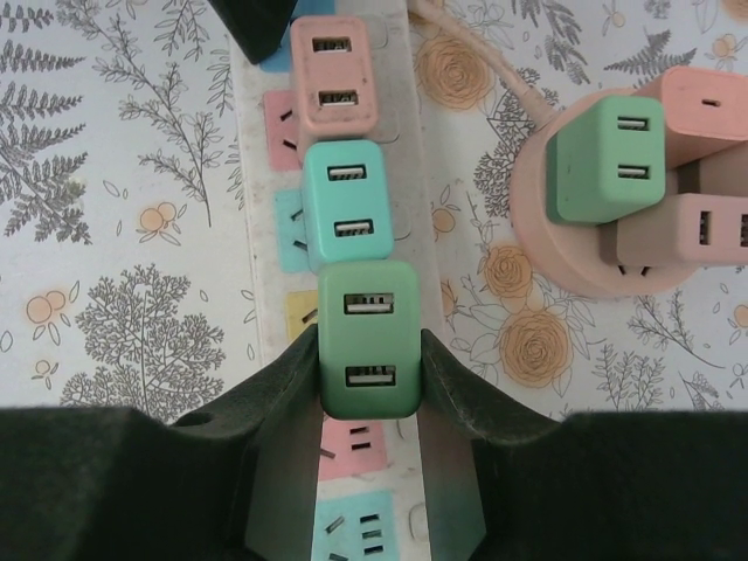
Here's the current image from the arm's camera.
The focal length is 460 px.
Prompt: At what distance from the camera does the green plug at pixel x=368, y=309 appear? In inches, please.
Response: The camera is 4.6 inches from the green plug at pixel x=368, y=309.

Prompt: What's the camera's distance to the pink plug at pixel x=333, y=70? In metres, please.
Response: Estimated at 0.147 metres.

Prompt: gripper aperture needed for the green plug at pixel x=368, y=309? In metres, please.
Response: My estimate is 0.026 metres.

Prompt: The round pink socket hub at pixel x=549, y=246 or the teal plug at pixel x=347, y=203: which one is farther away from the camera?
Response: The round pink socket hub sits farther back.

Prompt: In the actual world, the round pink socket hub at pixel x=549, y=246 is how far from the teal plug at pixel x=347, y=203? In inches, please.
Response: About 4.4 inches, straight-line.

